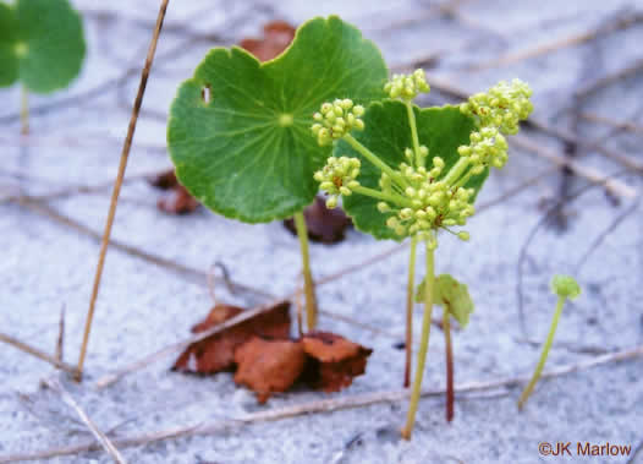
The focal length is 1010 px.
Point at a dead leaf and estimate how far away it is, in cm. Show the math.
Location: (230, 338)
Edge pixels: (172, 367), (289, 309)
Size in pixels = √((289 − 172)² + (367 − 309)²) = 131 px
Real size ≈ 3.5 cm
Distance = focal length × real size ÷ size in pixels = 1010 × 3.5 ÷ 131 = 27.0 cm
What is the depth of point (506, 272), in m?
0.313
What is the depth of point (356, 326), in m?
0.290
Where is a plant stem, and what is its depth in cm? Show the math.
Location: (422, 342)
Edge pixels: (410, 437), (432, 232)
Size in pixels = √((432 − 410)² + (437 − 232)²) = 206 px
Real size ≈ 5.0 cm
Distance = focal length × real size ÷ size in pixels = 1010 × 5.0 ÷ 206 = 24.5 cm
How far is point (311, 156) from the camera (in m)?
0.249
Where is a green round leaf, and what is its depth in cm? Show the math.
Location: (268, 119)
Edge pixels: (190, 190), (361, 36)
Size in pixels = √((361 − 190)² + (190 − 36)²) = 230 px
Real size ≈ 5.6 cm
Distance = focal length × real size ÷ size in pixels = 1010 × 5.6 ÷ 230 = 24.6 cm
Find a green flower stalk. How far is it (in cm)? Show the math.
Location: (422, 176)
Edge pixels: (404, 434), (422, 74)
Size in pixels = √((422 − 404)² + (434 − 74)²) = 360 px
Real size ≈ 7.8 cm
Distance = focal length × real size ÷ size in pixels = 1010 × 7.8 ÷ 360 = 21.9 cm
